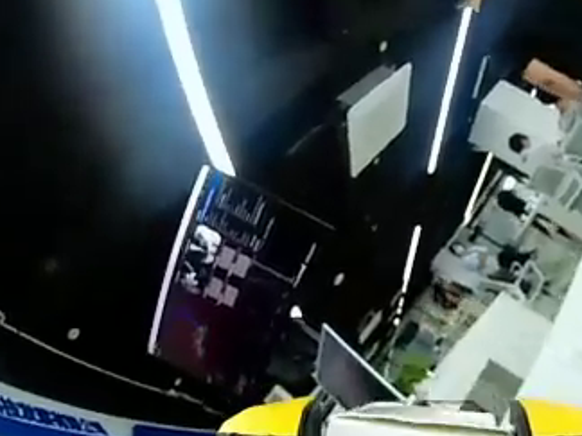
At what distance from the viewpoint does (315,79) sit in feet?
8.28

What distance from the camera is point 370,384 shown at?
775mm

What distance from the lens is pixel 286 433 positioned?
8.1 cm

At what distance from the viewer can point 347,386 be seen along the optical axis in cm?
86.1

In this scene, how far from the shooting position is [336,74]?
2.61m

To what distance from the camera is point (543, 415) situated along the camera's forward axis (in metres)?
0.07

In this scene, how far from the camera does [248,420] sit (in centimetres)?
9.2

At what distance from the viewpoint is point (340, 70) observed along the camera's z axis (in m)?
2.61
